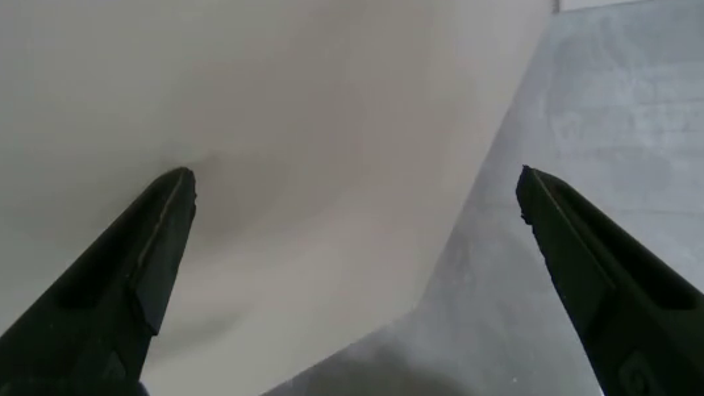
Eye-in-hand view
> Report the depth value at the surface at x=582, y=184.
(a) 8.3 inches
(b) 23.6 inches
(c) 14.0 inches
b
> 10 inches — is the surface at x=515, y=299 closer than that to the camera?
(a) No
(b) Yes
a
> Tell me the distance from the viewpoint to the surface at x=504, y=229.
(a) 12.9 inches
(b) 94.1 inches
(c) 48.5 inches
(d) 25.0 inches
d
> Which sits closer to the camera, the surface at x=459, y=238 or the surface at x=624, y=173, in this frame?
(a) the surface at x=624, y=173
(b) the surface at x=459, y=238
a
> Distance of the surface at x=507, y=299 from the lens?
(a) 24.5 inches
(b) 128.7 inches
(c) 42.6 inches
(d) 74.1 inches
a
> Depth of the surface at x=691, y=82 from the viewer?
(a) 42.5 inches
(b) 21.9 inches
b
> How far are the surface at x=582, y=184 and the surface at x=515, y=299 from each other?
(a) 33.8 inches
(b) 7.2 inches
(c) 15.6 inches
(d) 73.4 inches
b
